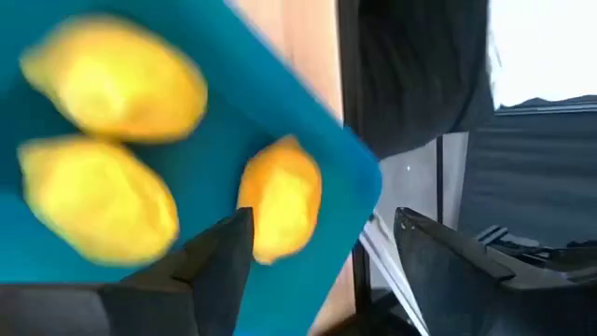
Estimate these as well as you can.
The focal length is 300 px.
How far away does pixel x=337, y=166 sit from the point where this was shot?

about 0.211 m

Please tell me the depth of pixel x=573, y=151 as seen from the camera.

about 1.348 m

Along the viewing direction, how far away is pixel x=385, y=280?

about 0.246 m

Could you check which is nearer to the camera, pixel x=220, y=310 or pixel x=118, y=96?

pixel x=220, y=310

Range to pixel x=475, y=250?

about 0.072 m

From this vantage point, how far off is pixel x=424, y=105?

about 0.387 m

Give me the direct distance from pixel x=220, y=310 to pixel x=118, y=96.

about 0.094 m

